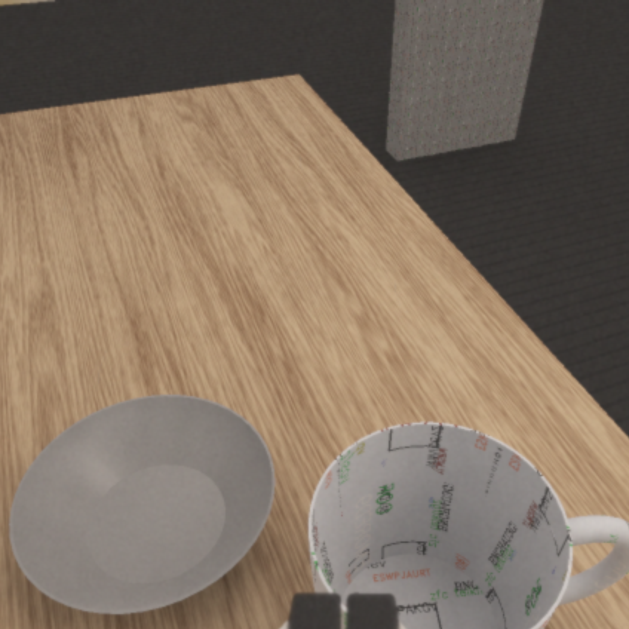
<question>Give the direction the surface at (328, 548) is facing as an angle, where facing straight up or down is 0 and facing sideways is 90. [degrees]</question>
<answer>84</answer>
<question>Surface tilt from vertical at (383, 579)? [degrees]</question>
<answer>90</answer>
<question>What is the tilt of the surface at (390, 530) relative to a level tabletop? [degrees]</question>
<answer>81</answer>
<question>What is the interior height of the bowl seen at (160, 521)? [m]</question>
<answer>0.026</answer>
